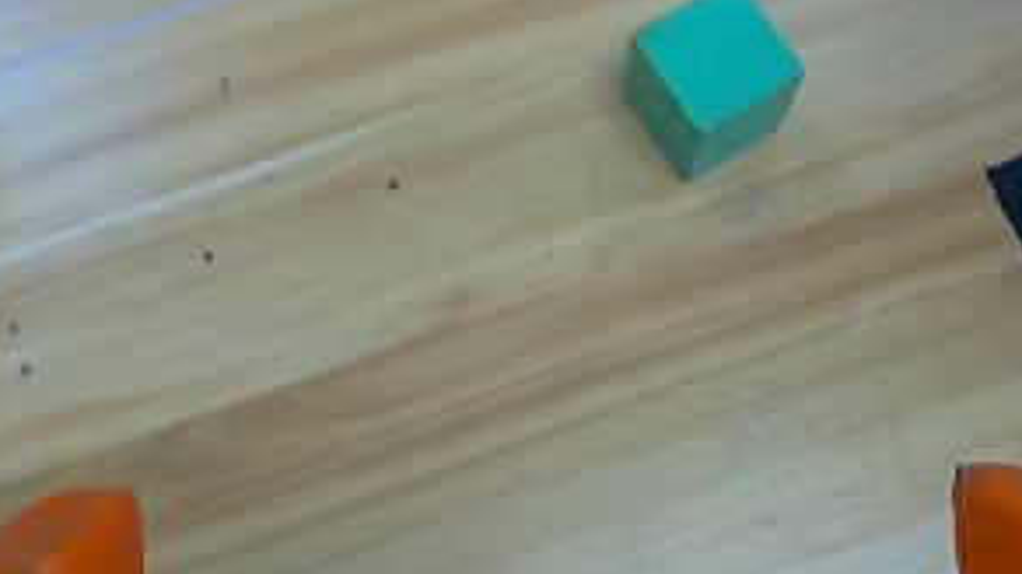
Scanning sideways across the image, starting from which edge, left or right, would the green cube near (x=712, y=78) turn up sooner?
right
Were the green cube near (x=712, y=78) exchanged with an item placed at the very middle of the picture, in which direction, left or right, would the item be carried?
right
